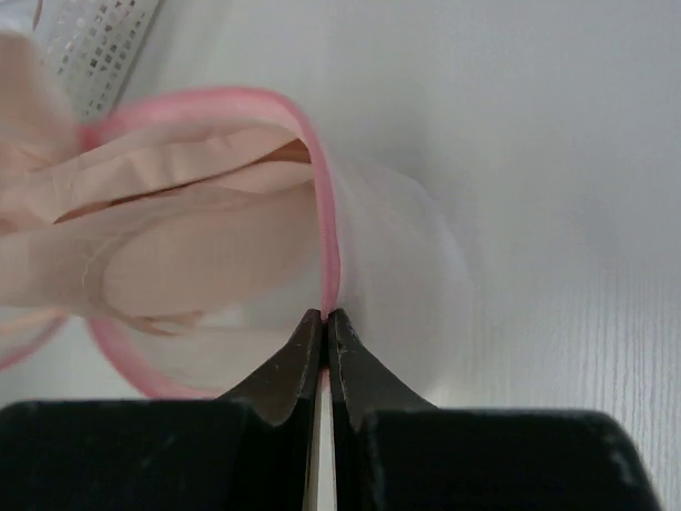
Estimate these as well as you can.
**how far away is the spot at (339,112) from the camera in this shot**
Depth: 33.0 cm.

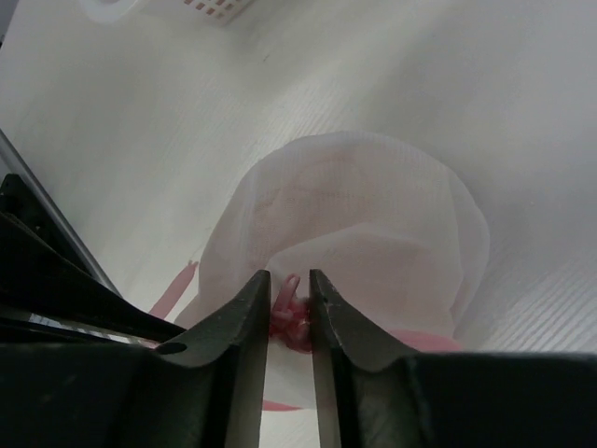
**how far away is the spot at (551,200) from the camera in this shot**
Depth: 21.2 cm.

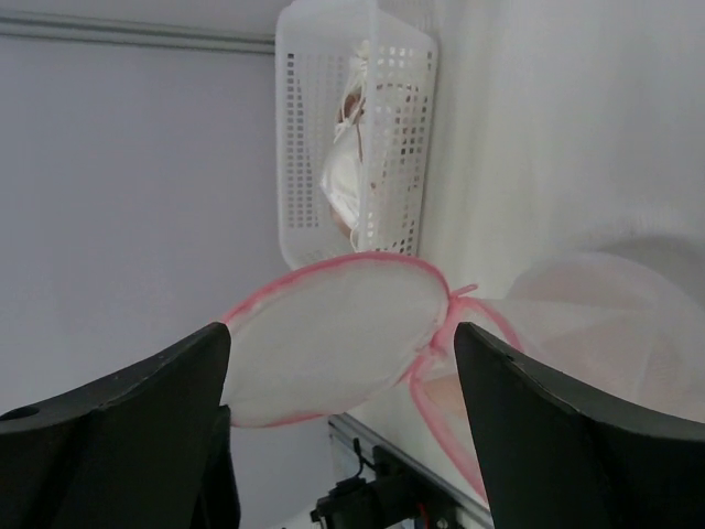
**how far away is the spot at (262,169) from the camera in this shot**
Depth: 84.3 cm.

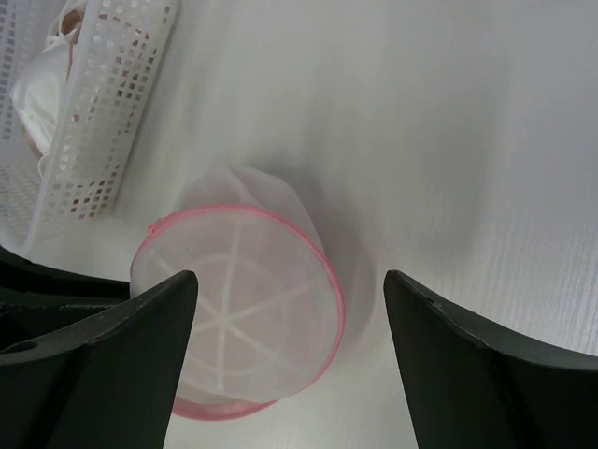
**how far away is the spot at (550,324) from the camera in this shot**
Depth: 22.7 cm.

